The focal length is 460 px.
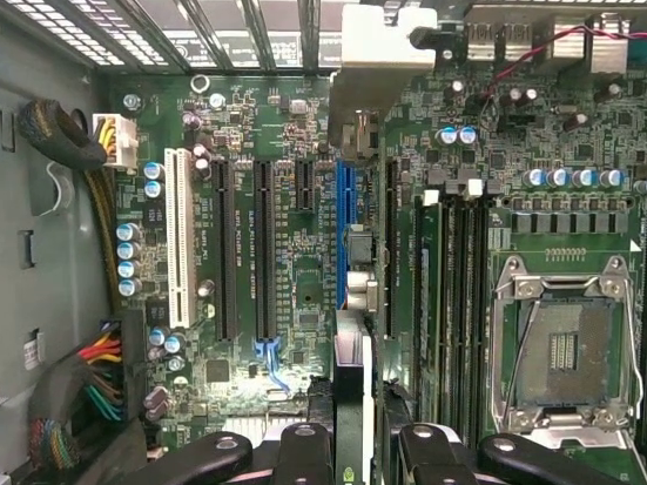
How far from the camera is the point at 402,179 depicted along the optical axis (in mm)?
234

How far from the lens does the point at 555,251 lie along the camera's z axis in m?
0.238

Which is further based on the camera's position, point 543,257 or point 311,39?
point 543,257

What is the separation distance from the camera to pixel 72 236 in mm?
207

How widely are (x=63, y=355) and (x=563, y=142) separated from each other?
25.8 cm

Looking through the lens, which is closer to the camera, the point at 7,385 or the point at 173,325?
the point at 7,385

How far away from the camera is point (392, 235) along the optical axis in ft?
0.770

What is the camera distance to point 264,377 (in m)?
0.240

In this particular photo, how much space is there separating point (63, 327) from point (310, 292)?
0.112 metres

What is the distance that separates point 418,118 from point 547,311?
4.80 inches

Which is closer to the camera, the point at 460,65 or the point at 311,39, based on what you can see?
the point at 311,39

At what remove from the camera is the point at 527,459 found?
8.8 cm

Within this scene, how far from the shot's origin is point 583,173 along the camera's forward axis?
0.750 feet

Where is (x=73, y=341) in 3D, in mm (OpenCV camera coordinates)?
(-111, 44, 205)

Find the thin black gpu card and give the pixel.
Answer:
(354, 357)

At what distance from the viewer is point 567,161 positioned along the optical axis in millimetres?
236

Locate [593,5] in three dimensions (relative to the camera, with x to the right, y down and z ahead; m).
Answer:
(0.116, -0.102, 0.196)

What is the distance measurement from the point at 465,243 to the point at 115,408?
18.7cm
